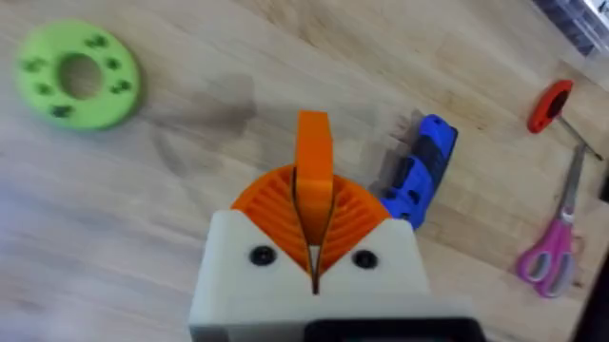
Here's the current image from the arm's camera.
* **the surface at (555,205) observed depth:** 18.9 inches
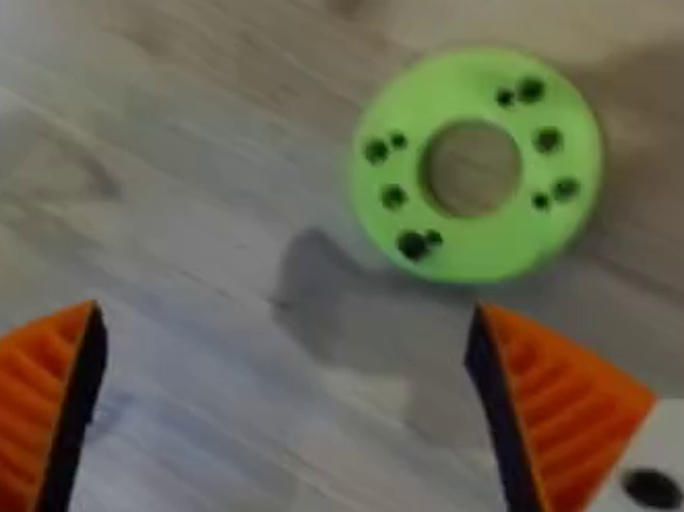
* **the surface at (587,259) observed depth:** 11.7 inches
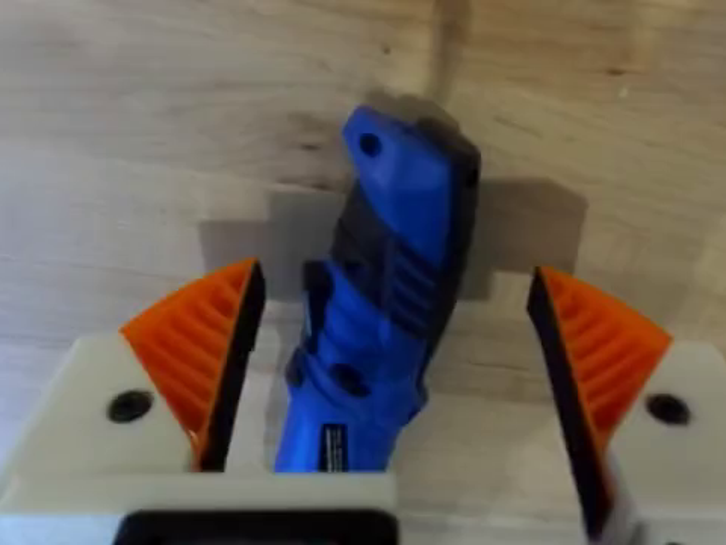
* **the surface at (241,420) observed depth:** 10.7 inches
